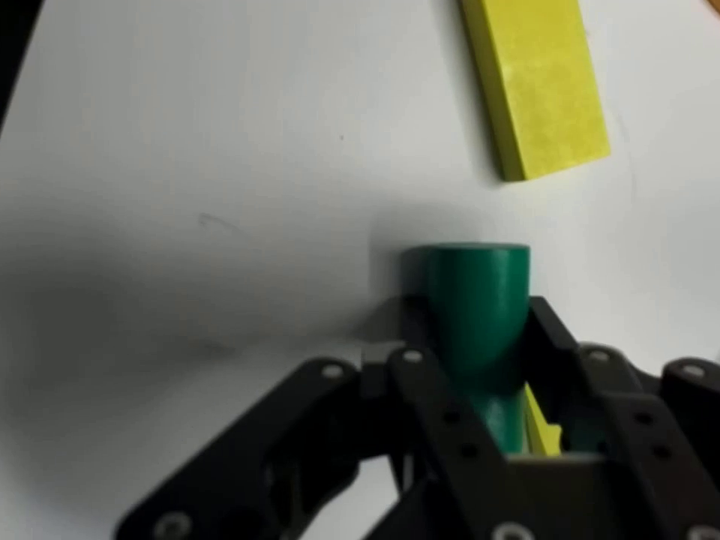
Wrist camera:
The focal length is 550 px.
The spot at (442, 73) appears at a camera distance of 173 mm.
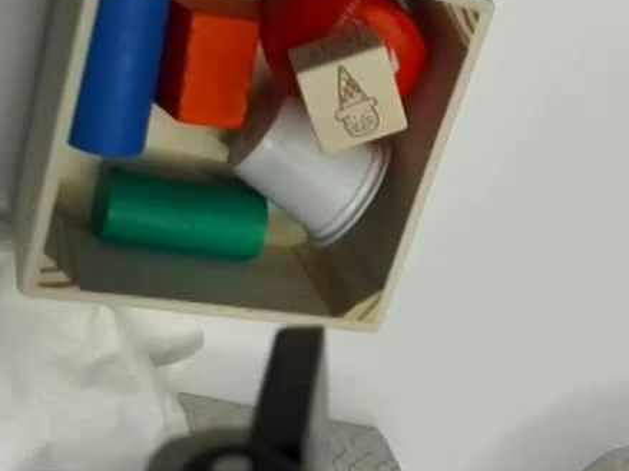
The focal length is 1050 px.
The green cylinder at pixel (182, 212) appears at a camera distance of 406 mm.
